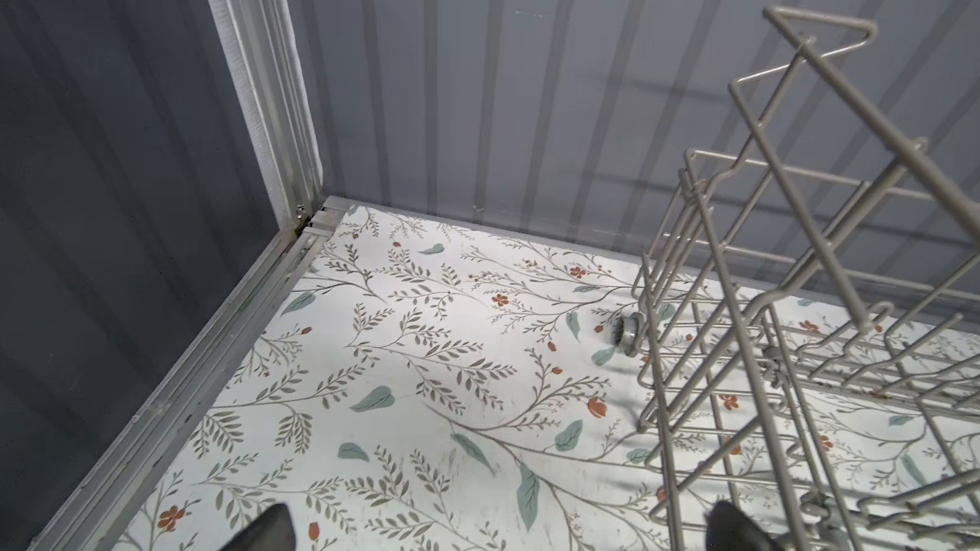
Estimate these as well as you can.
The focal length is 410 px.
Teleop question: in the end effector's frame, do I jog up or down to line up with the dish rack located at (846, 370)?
down
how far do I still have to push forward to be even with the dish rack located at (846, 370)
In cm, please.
24.6 cm
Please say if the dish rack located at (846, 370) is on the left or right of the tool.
right
